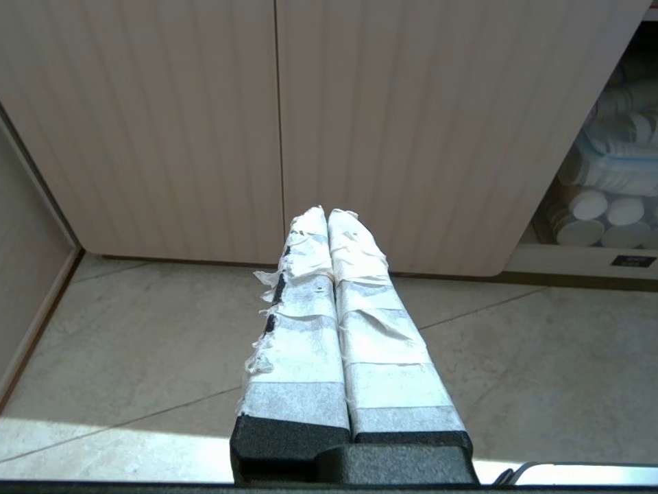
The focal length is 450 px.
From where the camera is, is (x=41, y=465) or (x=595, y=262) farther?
(x=595, y=262)

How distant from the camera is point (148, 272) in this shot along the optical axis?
37.09 inches

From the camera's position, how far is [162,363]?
2.621ft

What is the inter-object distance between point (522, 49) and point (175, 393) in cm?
73.1

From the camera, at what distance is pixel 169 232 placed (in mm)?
850

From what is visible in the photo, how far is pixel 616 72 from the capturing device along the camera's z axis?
37.28 inches

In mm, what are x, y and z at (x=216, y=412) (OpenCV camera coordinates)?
(-190, 280, 742)

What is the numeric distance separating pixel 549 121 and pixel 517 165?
0.079 m

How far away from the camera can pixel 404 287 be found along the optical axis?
3.095 ft

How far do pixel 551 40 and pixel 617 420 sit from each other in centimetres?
61.8

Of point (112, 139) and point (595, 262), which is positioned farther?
point (595, 262)

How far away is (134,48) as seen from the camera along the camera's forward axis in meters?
0.566

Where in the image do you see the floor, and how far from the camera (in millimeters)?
(158, 342), 825 millimeters

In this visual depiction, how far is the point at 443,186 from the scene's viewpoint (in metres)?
0.736

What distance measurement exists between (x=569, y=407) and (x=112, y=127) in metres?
0.879

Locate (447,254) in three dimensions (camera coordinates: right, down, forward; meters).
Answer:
(0.221, 0.015, 0.866)

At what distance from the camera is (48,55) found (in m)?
0.576

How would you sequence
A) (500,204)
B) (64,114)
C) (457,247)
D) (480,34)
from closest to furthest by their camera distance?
(480,34) < (64,114) < (500,204) < (457,247)
